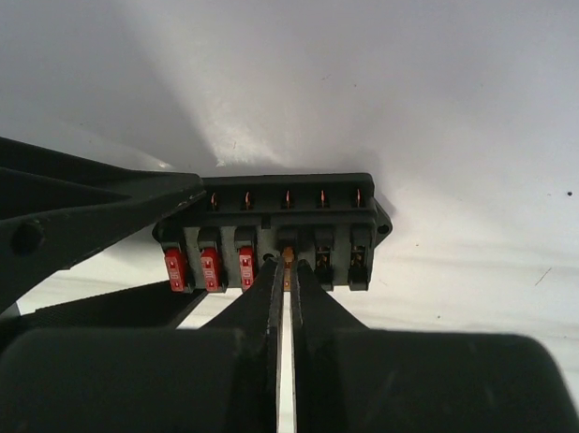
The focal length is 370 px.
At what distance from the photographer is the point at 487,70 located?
137 millimetres

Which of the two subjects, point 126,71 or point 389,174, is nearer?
point 126,71

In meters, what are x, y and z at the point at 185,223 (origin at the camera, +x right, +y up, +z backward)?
(-0.043, -0.003, -0.153)

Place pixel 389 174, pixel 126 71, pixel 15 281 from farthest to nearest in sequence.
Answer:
pixel 389 174 → pixel 126 71 → pixel 15 281

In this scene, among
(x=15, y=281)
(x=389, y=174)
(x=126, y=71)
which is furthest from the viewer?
(x=389, y=174)

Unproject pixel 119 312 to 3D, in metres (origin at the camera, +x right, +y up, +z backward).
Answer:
(-0.074, -0.042, -0.160)

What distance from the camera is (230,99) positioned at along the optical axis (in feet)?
0.481

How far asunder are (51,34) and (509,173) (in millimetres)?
192

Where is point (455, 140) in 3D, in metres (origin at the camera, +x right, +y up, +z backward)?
(0.069, 0.032, -0.153)

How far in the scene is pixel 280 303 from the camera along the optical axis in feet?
0.312

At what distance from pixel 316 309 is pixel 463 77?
0.107 metres

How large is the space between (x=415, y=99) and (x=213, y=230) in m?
0.096

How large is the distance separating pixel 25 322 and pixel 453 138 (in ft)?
0.629

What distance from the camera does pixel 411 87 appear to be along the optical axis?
141mm

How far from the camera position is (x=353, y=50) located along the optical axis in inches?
5.29

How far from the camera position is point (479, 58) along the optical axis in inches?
5.29

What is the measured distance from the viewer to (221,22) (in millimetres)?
131

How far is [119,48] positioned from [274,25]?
59 millimetres

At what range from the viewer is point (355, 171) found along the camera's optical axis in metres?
0.162

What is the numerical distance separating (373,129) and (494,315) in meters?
0.142

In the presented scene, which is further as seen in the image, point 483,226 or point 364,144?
point 483,226

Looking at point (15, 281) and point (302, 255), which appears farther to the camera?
point (302, 255)

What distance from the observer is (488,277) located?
196mm
